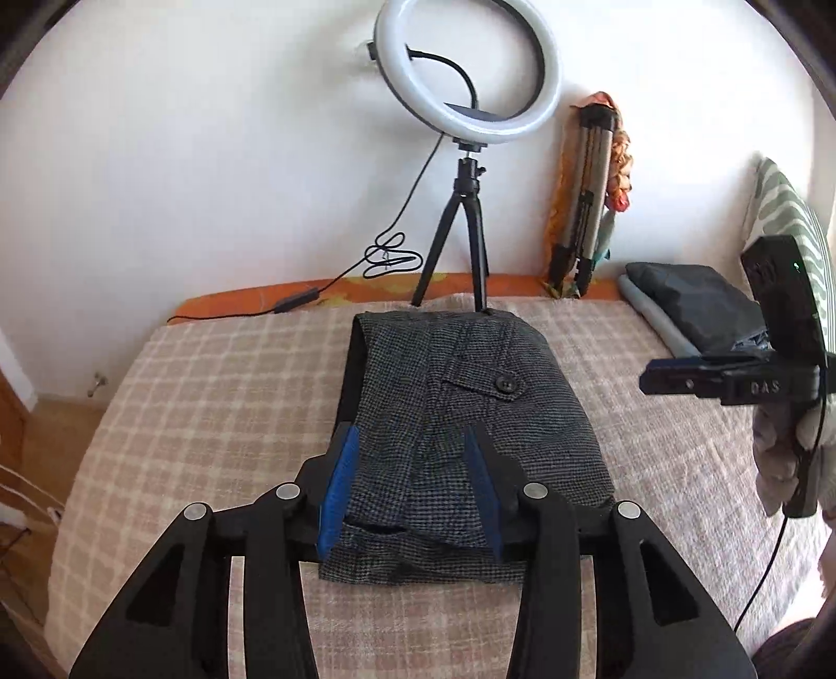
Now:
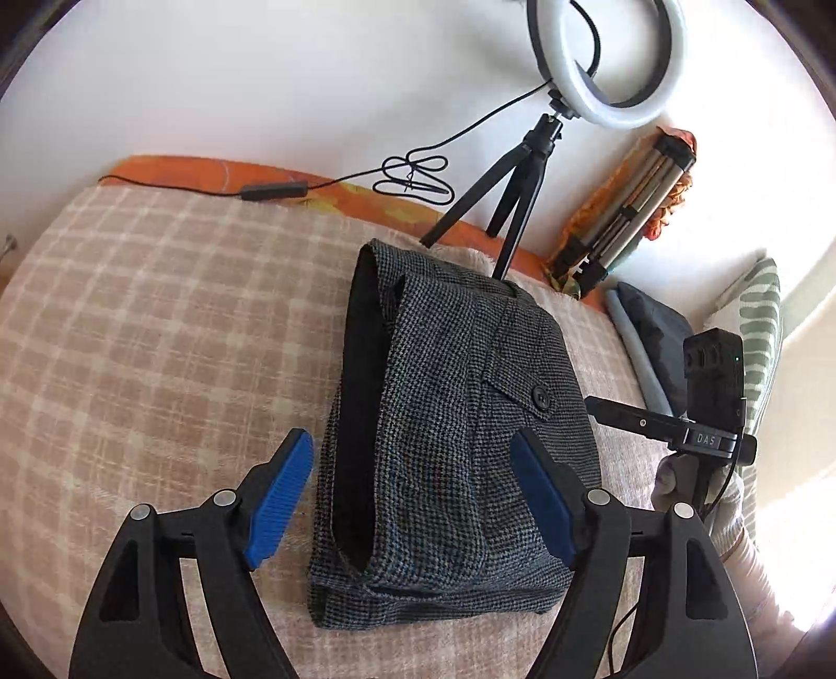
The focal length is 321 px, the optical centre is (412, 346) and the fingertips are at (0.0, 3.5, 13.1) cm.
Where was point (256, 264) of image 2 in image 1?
[289, 355]
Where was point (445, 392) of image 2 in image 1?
[407, 394]
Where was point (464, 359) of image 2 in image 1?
[423, 368]
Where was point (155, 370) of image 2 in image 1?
[227, 431]
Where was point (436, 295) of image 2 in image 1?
[397, 331]
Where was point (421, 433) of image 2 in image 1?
[386, 424]
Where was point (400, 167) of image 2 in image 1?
[375, 252]
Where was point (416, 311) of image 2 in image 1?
[382, 345]
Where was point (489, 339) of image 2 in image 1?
[449, 351]
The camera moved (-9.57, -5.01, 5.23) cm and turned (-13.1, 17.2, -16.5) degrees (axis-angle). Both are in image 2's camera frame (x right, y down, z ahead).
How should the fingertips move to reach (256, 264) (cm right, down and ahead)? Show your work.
Match in image 1: (289, 355)
Lens distortion: too large to triangulate
Depth by eye: about 22.4 cm
Right of the camera: about -12.2 cm
Down from the camera: about -6.4 cm
From the fingertips = (right, down, depth) - fingertips = (-12.2, -6.4, 22.4) - (0.0, 3.5, 13.1) = (-12.2, -9.9, 9.3) cm
Would the fingertips close on that exact spot? no
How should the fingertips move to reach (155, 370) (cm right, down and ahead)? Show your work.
Match in image 1: (227, 431)
Lens distortion: too large to triangulate
Depth by eye: about 14.8 cm
Right of the camera: about -15.5 cm
Down from the camera: about 1.5 cm
From the fingertips = (right, down, depth) - fingertips = (-15.5, 1.5, 14.8) - (0.0, 3.5, 13.1) = (-15.5, -2.0, 1.7) cm
Would the fingertips close on that exact spot? no
